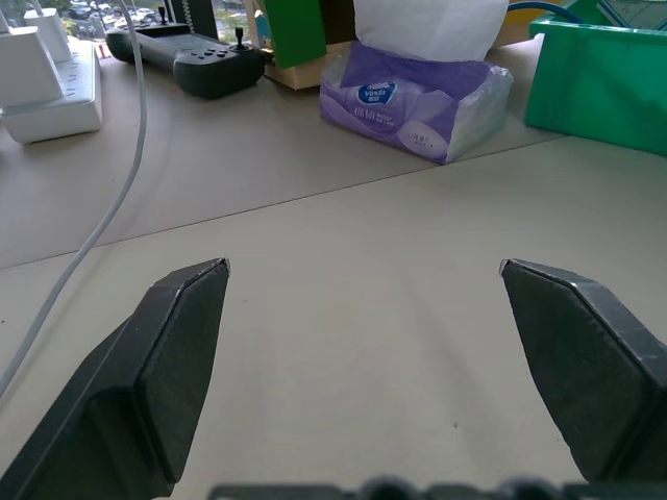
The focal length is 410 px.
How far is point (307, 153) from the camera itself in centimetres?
31.9

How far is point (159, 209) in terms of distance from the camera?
0.882ft

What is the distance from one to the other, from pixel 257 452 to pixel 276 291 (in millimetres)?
81

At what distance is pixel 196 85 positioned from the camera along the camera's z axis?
376 mm

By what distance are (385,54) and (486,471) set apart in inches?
11.54

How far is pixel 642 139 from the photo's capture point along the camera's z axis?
0.949ft

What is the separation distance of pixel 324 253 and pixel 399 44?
0.19 metres

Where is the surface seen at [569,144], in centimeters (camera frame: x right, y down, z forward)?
(18.0, -8.2, 31.0)

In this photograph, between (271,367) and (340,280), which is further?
(340,280)

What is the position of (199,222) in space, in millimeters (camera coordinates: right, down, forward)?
(-83, -18, 257)

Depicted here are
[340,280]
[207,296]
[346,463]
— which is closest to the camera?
[207,296]

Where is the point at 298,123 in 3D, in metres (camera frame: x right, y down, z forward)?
(-0.031, -0.114, 0.364)

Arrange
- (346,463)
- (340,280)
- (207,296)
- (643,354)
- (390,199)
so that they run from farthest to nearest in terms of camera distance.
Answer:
(390,199) → (340,280) → (346,463) → (207,296) → (643,354)

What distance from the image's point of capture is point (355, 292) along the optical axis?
0.20 meters

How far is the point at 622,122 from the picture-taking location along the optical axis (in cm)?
29.0

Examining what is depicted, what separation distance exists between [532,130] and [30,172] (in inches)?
15.97

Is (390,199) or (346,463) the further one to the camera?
(390,199)

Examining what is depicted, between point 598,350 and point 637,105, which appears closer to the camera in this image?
point 598,350

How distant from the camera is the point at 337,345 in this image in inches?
6.98

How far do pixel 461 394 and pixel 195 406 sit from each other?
11.0 cm

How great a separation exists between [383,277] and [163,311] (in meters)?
0.15

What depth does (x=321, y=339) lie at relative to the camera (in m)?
0.18

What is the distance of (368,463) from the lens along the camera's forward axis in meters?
0.14
